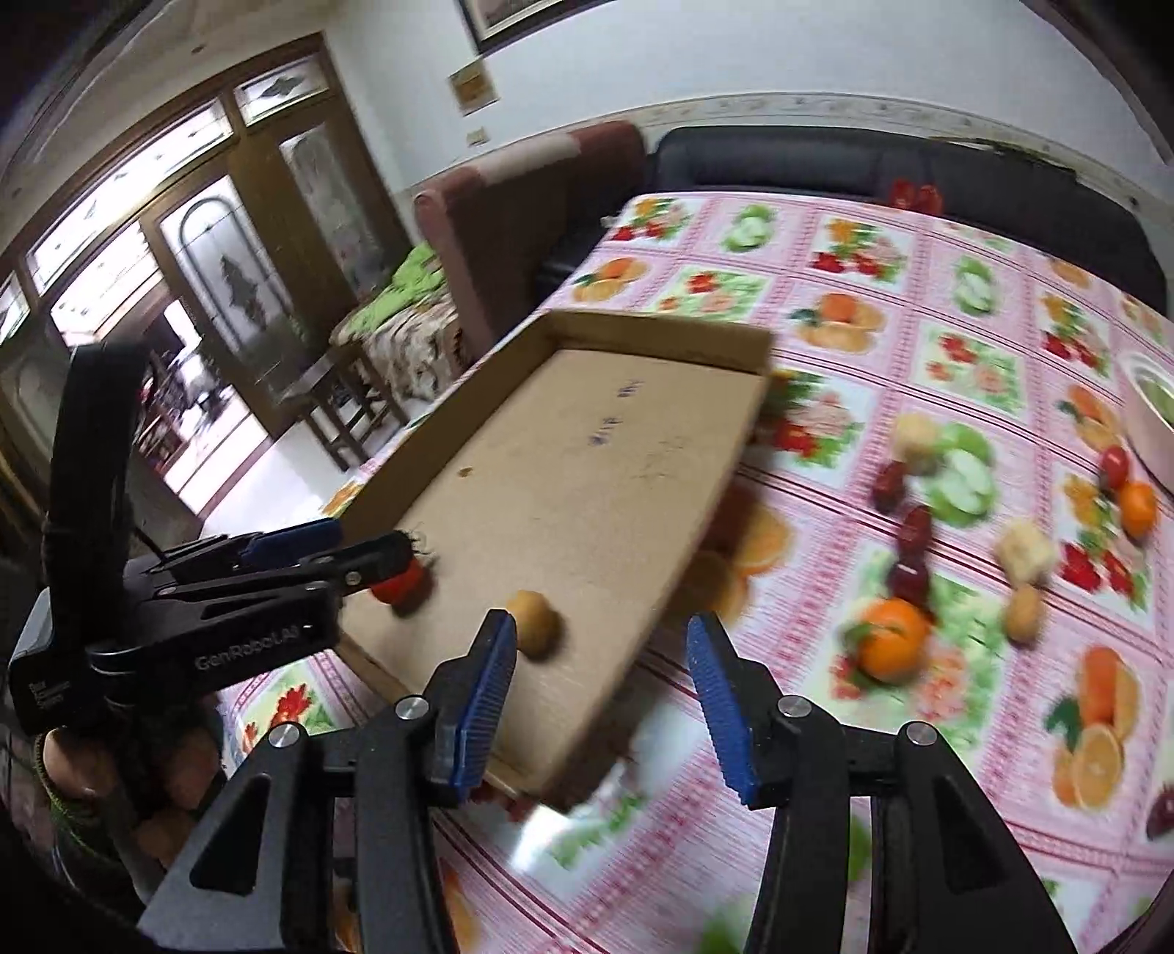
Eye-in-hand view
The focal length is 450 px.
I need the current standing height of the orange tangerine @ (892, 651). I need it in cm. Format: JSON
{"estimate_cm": 2.9}

